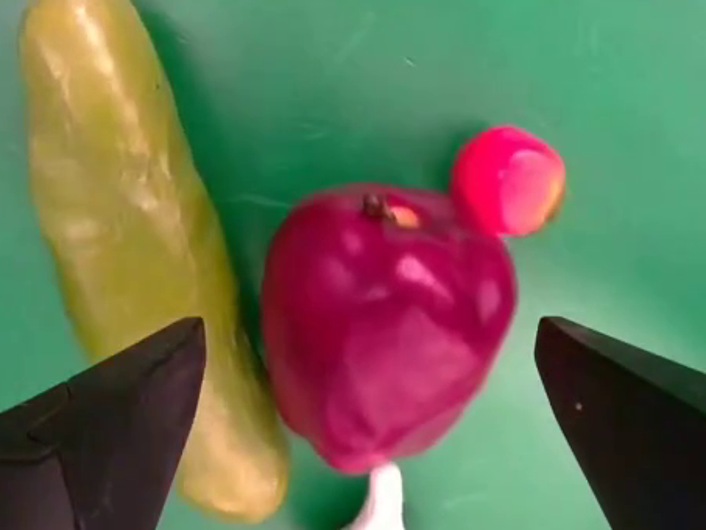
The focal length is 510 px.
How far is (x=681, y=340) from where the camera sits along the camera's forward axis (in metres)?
0.205

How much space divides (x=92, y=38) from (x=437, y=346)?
10.8 centimetres

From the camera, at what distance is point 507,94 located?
16.3 centimetres

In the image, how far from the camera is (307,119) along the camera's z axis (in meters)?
0.157

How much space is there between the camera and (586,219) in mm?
181

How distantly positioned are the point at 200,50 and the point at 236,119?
0.022 m

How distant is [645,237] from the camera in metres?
0.187

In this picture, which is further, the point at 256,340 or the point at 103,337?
the point at 256,340

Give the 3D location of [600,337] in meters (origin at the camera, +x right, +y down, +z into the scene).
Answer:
(0.046, 0.013, 0.095)

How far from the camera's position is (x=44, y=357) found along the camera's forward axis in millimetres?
172

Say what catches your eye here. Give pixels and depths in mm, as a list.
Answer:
- dark red apple (384, 325): 116 mm
- small red fruit (507, 180): 146 mm
- cucumber (144, 229): 125 mm

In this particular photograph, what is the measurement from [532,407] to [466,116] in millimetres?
119

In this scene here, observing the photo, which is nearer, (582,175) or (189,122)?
(189,122)

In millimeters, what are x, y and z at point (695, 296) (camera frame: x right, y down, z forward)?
(133, 12, 199)

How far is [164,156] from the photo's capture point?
124 mm

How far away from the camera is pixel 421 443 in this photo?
0.452ft

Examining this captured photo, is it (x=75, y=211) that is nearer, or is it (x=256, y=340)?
(x=75, y=211)

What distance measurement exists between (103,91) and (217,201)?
0.171 ft
